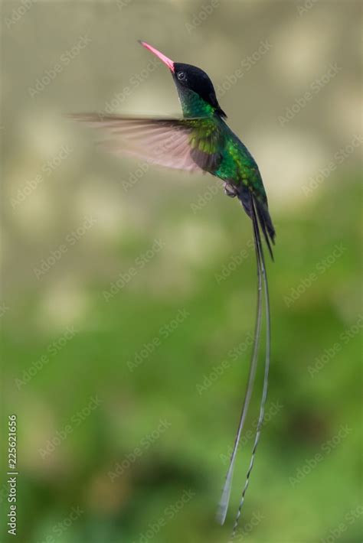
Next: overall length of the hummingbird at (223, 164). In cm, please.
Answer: I make the hummingbird at (223, 164) about 24.4 centimeters.
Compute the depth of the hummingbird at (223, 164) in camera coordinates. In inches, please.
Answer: It's roughly 21.2 inches from the lens.
